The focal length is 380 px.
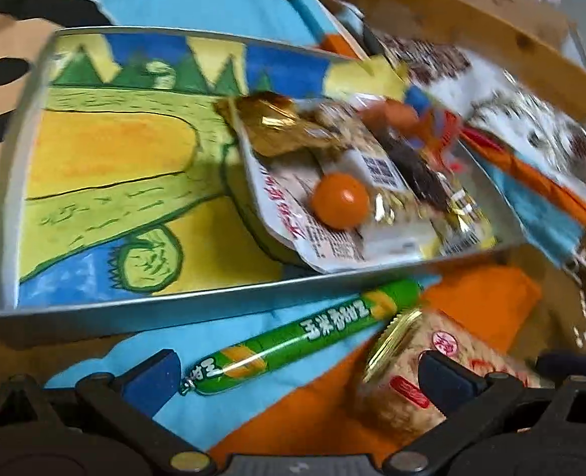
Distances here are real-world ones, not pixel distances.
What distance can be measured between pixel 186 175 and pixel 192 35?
0.156 metres

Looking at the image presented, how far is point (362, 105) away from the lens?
0.319m

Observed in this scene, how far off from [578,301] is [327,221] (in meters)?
0.242

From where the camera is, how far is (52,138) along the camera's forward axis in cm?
20.1

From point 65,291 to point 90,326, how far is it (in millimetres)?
31

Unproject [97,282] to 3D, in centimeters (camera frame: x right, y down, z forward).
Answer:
(-9.5, 2.0, 16.2)

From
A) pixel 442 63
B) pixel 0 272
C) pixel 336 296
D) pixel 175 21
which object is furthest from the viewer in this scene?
pixel 442 63

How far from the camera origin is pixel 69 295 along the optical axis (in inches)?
5.97

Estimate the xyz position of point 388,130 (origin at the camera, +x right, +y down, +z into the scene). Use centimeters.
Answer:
(7.7, -8.8, 28.9)

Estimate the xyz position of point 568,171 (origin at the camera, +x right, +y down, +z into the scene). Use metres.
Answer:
(0.329, -0.087, 0.354)

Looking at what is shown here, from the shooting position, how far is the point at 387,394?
0.152 meters

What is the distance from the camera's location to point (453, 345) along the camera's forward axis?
0.558 ft

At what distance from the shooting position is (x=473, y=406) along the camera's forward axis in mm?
74

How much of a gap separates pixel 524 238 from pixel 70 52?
15.70 inches

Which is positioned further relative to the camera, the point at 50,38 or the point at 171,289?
the point at 50,38

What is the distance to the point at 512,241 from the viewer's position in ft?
0.825

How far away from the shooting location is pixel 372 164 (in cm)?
23.9

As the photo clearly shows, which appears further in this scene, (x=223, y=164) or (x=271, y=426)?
(x=223, y=164)

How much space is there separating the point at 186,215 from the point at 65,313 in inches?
3.81

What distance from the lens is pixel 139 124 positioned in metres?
0.237

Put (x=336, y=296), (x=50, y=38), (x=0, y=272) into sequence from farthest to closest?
(x=50, y=38) > (x=336, y=296) > (x=0, y=272)

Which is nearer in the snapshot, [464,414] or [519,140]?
[464,414]

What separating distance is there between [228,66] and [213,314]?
0.792 ft
